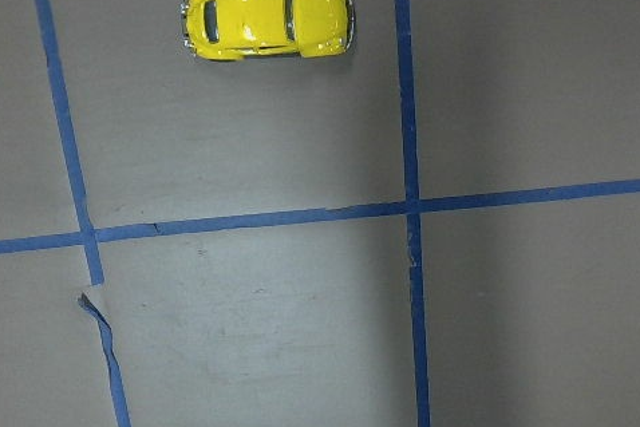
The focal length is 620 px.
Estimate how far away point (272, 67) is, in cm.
43.4
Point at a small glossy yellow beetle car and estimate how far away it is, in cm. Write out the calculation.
Position in the image: (232, 23)
Edge pixels: (183, 25), (354, 16)
Apparent size = sqrt((354 - 183)^2 + (25 - 16)^2) = 171 px
Actual size ≈ 11.4 cm
Distance from the camera = focal length * actual size / apparent size = 620 * 11.4 / 171 = 41.3 cm
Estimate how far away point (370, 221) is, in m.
0.464
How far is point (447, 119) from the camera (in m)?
0.445
